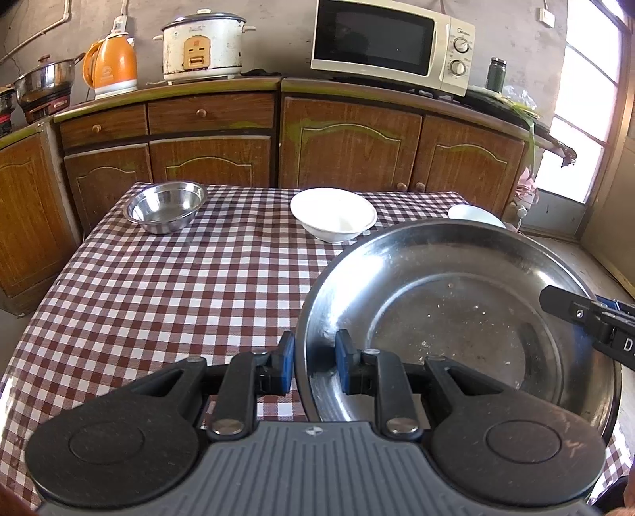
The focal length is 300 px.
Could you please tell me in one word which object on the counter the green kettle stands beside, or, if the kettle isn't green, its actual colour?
Orange
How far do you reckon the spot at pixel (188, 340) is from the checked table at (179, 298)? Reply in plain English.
Around 3.0 inches.
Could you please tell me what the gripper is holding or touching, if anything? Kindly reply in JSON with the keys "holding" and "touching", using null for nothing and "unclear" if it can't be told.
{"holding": null, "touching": "unclear"}
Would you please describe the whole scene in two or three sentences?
A black gripper with blue-edged tips reaches over a table in a kitchen, where several metal and white dishes are set out on a checked cloth. Behind the table, a counter with brown wooden cabinets holds a microwave, a cooker, an orange kettle and some pots. Bright light comes in through a window on the right.
